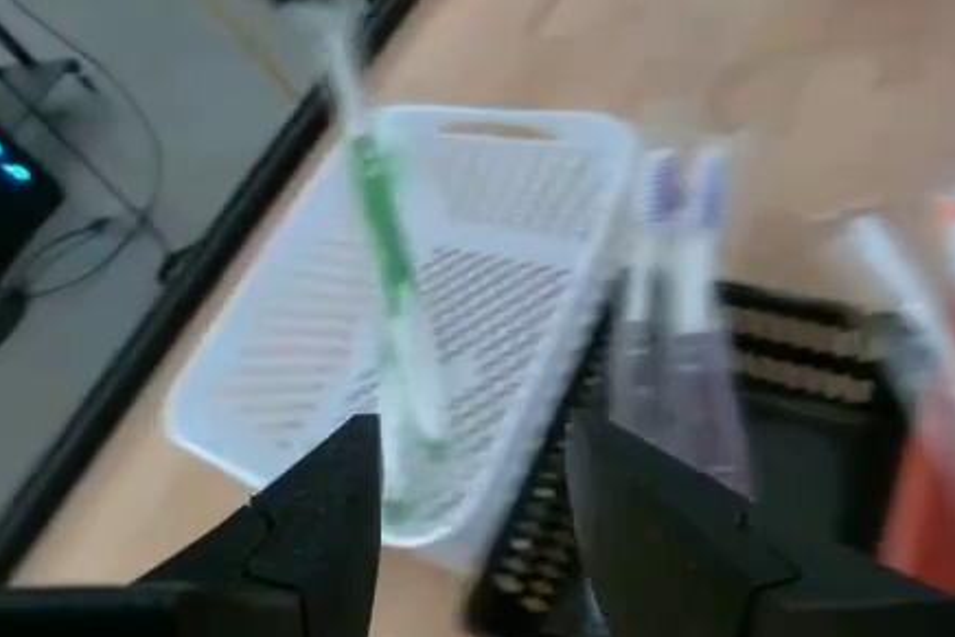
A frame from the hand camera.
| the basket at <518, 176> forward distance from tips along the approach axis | 24.5 cm |
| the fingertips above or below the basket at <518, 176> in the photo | below |
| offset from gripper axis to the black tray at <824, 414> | 15.1 cm right, then 7.4 cm down |
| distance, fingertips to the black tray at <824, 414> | 22.3 cm |
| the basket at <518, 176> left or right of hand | right |
